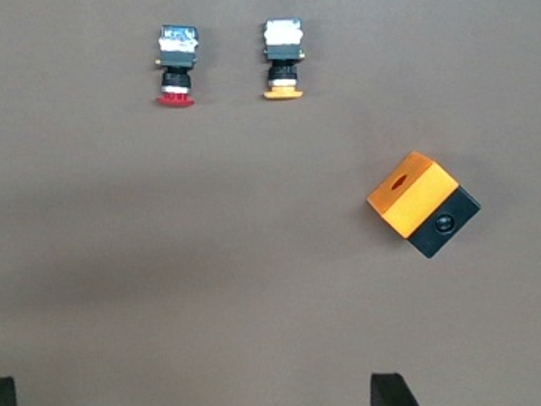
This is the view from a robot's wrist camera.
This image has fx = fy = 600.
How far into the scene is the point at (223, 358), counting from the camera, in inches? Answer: 27.0 inches
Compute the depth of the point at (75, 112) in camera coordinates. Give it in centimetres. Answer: 61.3 centimetres
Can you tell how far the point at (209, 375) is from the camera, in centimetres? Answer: 69.0 centimetres
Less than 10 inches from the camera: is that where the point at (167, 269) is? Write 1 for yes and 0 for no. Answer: 0
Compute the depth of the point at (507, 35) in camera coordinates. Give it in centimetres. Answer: 61.6 centimetres
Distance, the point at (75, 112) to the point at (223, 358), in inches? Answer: 12.4 inches
